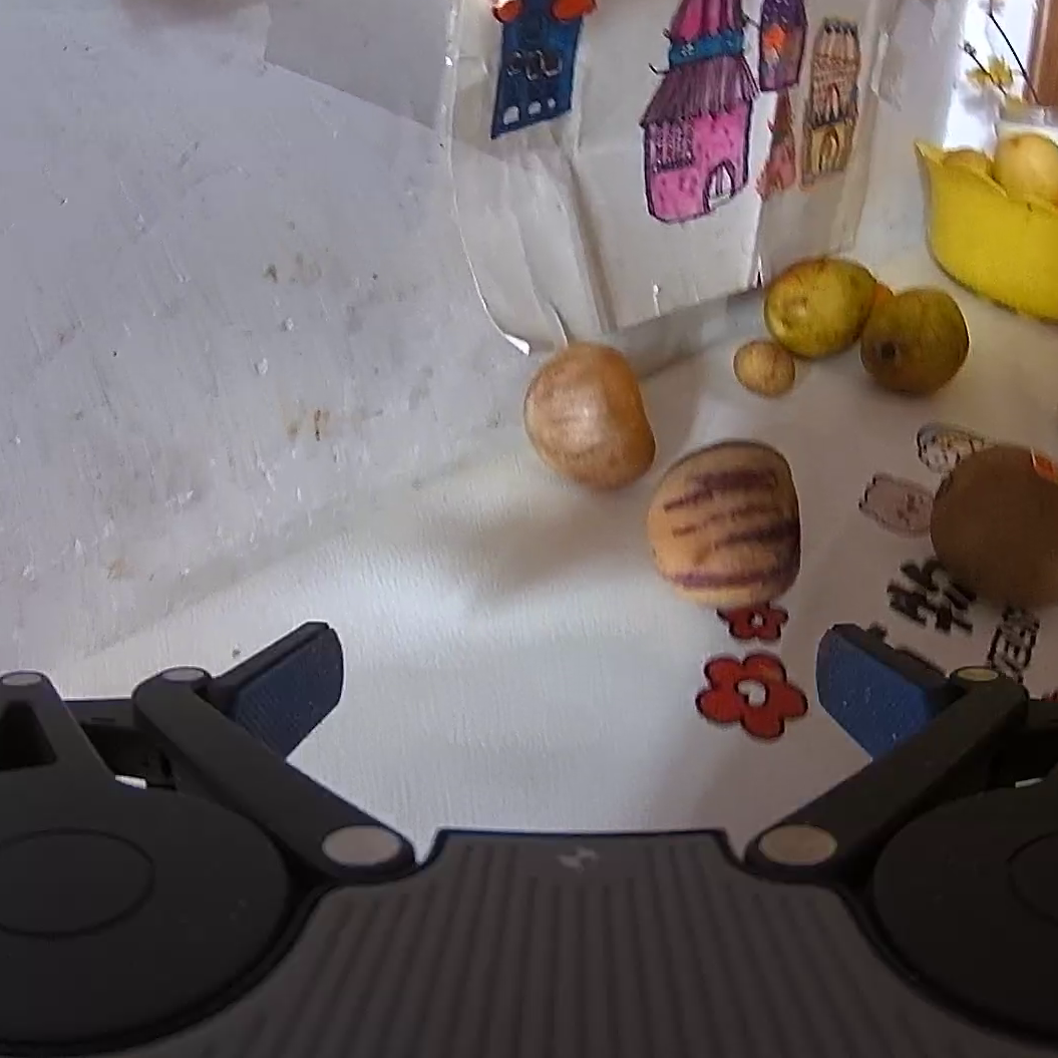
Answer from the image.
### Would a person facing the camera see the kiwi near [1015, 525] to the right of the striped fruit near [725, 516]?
no

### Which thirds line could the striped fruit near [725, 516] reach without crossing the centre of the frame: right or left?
right

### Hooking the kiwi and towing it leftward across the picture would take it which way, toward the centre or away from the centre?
toward the centre

